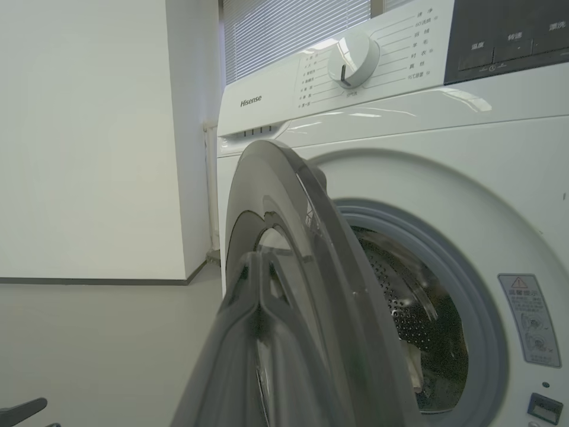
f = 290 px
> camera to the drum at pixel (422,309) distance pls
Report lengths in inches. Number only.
12.5
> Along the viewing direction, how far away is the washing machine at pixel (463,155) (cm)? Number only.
25.6
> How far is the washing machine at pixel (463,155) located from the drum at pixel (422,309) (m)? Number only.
0.160
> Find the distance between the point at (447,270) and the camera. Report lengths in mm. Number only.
289
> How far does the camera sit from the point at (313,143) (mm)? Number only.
350
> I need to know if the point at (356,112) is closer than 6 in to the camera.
No
